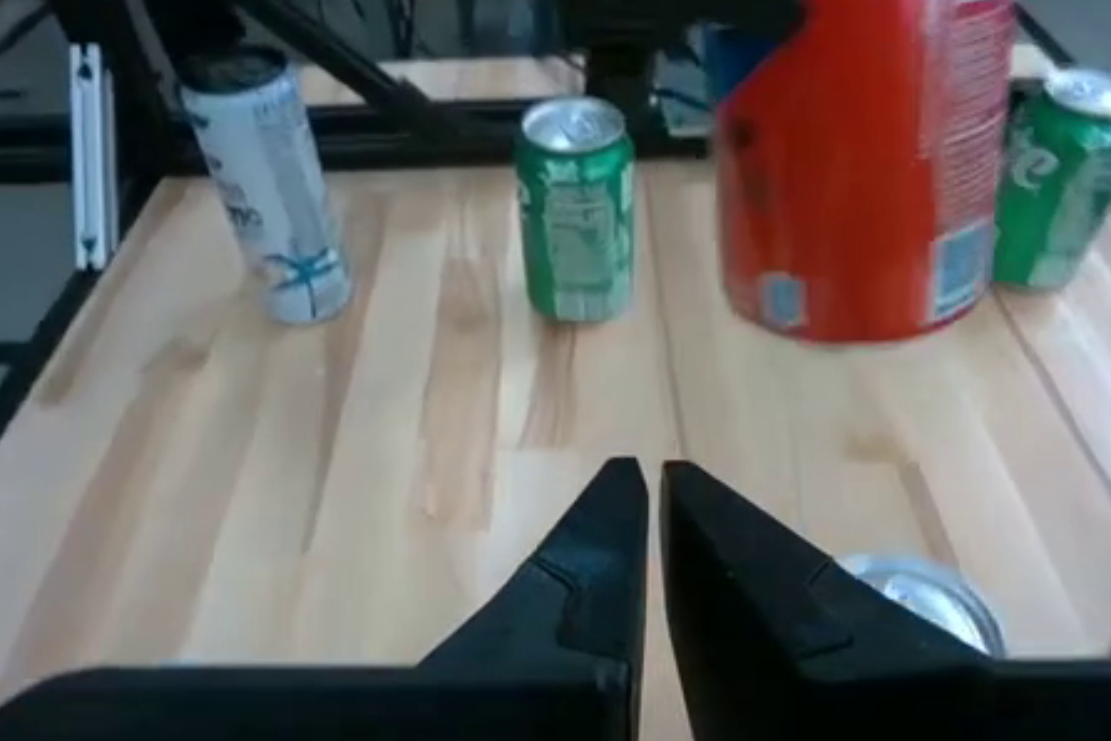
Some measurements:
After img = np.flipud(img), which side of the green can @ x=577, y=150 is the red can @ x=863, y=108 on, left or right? right
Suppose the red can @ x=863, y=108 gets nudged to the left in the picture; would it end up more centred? yes
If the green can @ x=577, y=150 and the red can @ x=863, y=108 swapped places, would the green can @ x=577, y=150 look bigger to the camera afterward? yes
